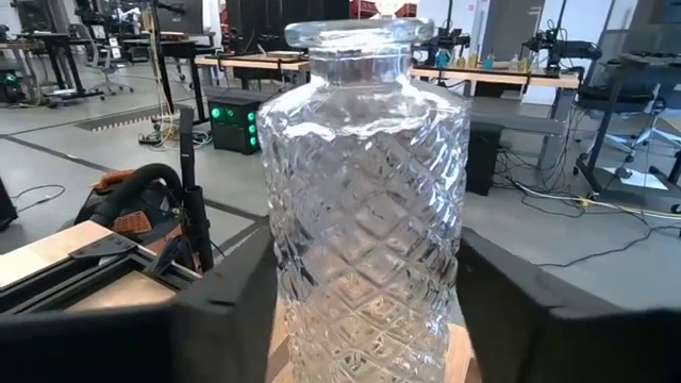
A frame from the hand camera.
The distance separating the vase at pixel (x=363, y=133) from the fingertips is 0.05 meters.
